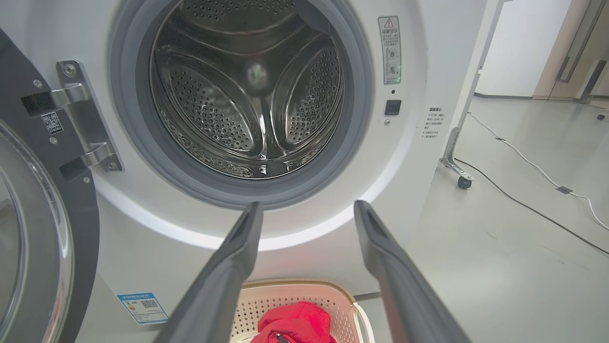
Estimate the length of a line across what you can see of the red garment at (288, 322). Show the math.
Physical size ≈ 12.4 cm
Opposite edges: (259, 322), (329, 322)
Apparent size = 329 - 259 = 70 px
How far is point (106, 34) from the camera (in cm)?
23.8
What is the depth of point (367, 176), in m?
0.379
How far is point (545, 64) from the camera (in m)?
2.403
